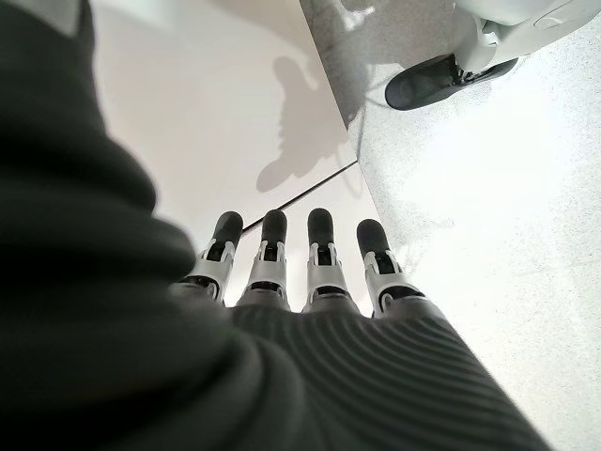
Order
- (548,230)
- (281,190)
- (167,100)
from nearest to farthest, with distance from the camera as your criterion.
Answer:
1. (167,100)
2. (281,190)
3. (548,230)

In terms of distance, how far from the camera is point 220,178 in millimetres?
226

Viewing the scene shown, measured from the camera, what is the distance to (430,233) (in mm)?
544

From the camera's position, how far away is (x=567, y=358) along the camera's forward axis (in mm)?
510

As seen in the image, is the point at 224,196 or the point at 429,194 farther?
the point at 429,194

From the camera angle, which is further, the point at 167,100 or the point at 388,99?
the point at 388,99

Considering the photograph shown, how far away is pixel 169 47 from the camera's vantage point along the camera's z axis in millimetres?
226

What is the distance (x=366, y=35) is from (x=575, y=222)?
454 mm

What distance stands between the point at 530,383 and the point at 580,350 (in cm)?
9.9

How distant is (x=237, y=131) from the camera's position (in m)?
0.27

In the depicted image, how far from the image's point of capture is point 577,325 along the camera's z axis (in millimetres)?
499

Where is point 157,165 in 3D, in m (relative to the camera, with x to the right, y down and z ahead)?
(-0.074, -0.026, 0.179)

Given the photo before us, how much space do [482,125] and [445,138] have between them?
2.11 inches

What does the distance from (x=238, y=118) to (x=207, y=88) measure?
0.04 m

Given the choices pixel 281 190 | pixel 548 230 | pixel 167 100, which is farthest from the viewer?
pixel 548 230

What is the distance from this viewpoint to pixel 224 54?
0.30 meters

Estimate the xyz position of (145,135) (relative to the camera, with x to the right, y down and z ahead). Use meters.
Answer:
(-0.081, -0.043, 0.179)

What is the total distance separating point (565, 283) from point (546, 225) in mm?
102

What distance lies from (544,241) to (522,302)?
10.9cm

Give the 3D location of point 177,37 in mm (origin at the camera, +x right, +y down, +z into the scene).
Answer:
(-82, -135, 238)

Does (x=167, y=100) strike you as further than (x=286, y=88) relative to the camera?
No

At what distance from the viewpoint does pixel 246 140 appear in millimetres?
277

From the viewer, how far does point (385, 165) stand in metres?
0.55
